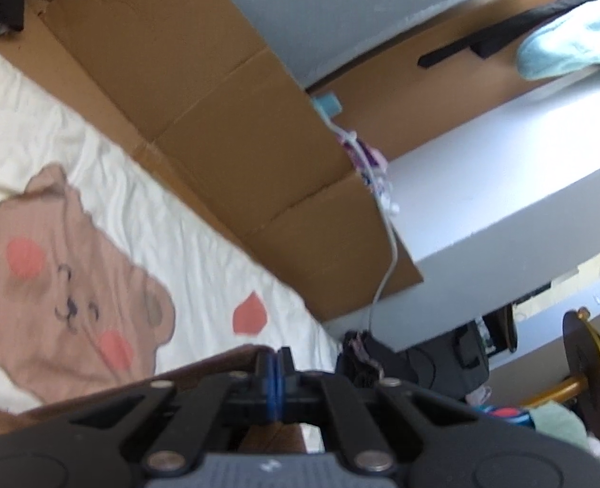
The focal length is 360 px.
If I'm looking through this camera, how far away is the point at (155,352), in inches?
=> The camera is separated from the point at (155,352) by 12 inches.
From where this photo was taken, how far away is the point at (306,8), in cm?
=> Along the camera's viewing axis, the point at (306,8) is 41 centimeters out.
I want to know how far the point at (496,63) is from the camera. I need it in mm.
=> The point at (496,63) sits 644 millimeters from the camera.
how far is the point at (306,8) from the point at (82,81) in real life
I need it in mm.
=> As the crow flies, the point at (82,81) to the point at (306,8) is 326 millimeters.
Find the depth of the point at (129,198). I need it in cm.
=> The camera is separated from the point at (129,198) by 35 centimeters.
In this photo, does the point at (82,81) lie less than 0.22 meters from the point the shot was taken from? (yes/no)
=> no
